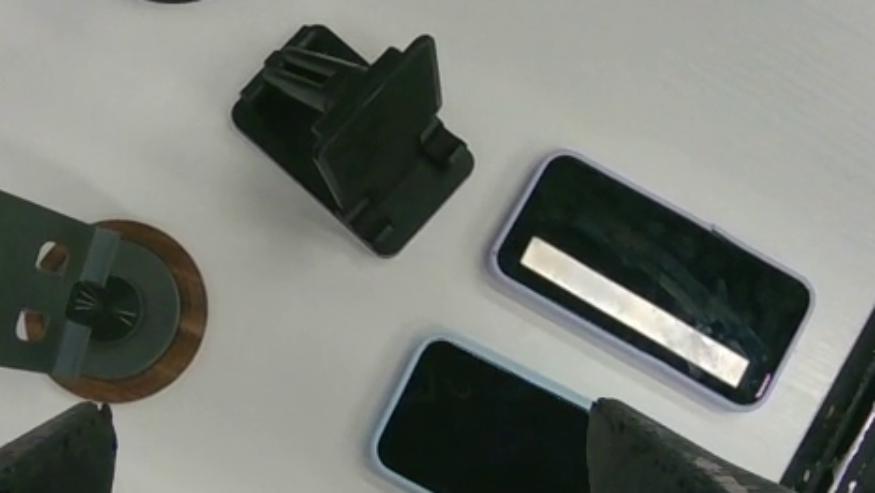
what depth is the black folding phone stand near (336, 113) at
In mm, please. Roughly is fine. Just the number.
326
Teleop here, how wide is the black folding phone stand near (336, 113) so I can set the jaws in mm? Roughly is fine. Just the number.
109
What's the distance between the copper-rimmed disc near (143, 385) and the black folding phone stand near (336, 113) in mm? Roughly is fine. Just the number.
173
